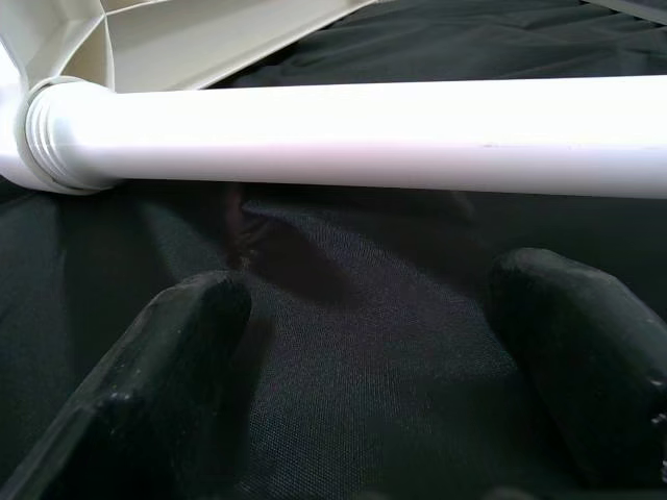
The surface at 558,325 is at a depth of 73 millimetres.
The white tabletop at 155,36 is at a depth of 246 millimetres.
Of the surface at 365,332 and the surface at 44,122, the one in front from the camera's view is the surface at 365,332.
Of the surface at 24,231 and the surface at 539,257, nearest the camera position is the surface at 539,257.
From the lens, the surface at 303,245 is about 136 millimetres away.
